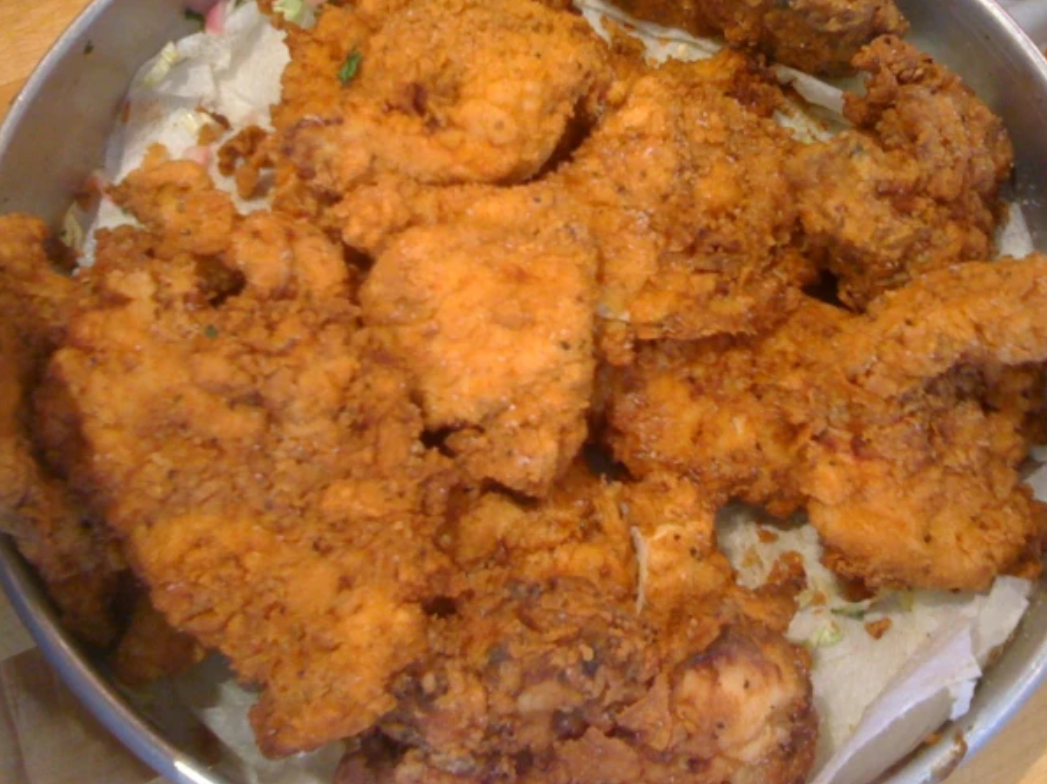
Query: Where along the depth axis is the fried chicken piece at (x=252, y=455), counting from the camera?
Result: 431 millimeters
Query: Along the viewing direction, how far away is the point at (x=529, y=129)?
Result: 466 millimeters
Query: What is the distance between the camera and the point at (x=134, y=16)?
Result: 527 millimeters
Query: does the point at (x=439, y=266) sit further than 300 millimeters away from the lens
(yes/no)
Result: yes
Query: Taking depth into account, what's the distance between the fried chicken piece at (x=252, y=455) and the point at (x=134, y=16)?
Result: 175 millimeters
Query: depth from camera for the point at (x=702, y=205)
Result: 478 millimeters
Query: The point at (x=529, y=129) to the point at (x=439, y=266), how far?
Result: 51 millimeters
